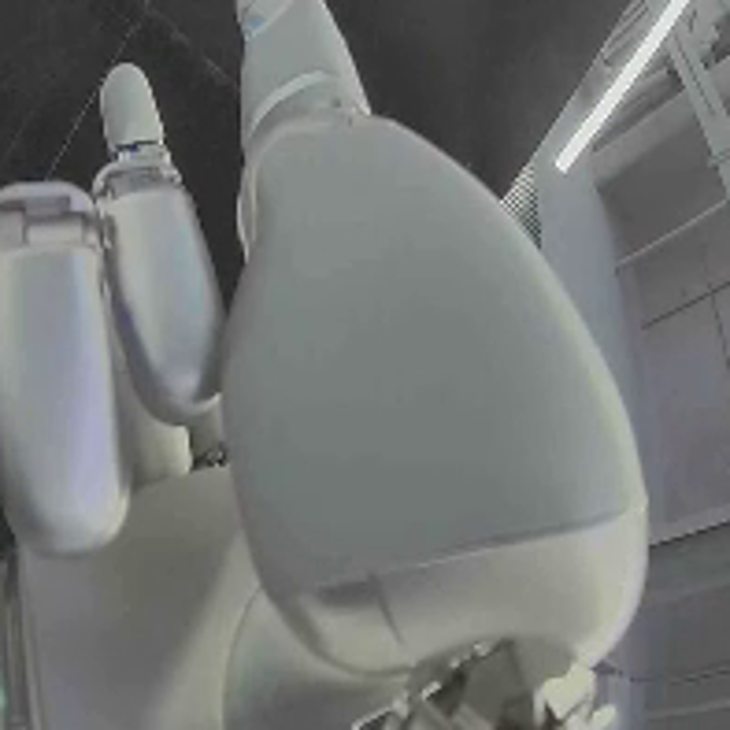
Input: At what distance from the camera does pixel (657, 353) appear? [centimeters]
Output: 245.9 cm.
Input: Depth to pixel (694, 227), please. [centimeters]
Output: 234.7 cm.
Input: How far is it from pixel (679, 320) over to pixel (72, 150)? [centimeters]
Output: 270.3 cm.
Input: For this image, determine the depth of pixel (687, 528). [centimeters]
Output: 144.9 cm.
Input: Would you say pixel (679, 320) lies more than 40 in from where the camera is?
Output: Yes.
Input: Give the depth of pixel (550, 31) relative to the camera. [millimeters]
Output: 964 mm.
